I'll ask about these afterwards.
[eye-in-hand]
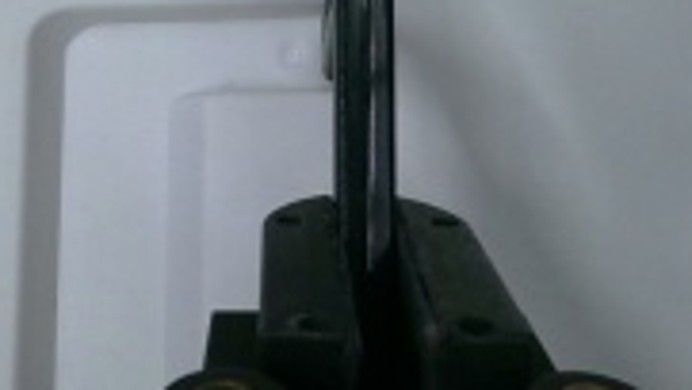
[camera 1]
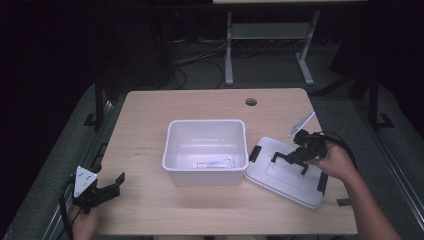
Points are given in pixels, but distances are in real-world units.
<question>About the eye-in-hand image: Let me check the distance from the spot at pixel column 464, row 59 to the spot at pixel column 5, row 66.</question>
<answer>7.4cm</answer>
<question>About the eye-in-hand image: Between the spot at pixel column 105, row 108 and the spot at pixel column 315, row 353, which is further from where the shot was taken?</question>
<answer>the spot at pixel column 105, row 108</answer>
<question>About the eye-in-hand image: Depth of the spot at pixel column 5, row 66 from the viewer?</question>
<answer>13.4cm</answer>
